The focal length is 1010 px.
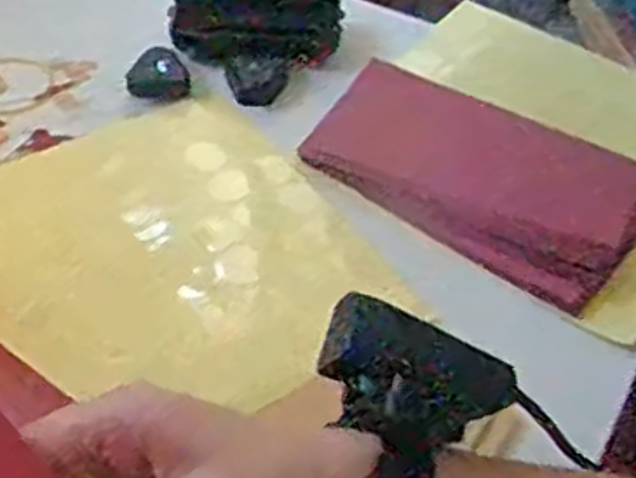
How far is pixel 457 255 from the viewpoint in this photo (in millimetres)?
557

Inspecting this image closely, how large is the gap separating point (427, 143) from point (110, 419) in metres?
0.31

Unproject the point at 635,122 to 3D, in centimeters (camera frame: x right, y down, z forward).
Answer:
(20.8, -7.6, 67.2)

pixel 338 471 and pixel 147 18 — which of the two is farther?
pixel 147 18

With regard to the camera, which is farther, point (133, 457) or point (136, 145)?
point (136, 145)

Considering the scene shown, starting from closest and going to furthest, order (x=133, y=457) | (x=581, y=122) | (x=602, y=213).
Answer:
(x=133, y=457), (x=602, y=213), (x=581, y=122)

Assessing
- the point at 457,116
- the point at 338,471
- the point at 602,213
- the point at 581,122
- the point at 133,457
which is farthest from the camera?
the point at 581,122

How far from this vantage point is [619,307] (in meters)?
0.52

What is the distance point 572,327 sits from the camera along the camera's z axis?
525 millimetres

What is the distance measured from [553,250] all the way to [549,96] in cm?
17.6

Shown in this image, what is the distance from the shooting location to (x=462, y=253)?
0.56 metres

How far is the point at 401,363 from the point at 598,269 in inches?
7.16

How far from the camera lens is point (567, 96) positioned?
2.239 ft

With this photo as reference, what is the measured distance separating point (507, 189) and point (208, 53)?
210mm

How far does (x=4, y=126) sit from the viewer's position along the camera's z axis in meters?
0.60

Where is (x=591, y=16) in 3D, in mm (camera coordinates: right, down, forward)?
(408, -332, 1521)

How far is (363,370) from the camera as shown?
1.285ft

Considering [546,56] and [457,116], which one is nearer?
[457,116]

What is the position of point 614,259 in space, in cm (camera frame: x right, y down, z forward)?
(15.3, 1.0, 53.2)

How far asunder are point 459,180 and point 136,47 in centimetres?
22.5

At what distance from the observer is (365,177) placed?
0.59 meters

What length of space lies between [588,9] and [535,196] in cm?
103.1

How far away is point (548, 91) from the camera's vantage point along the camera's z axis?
68.4 cm
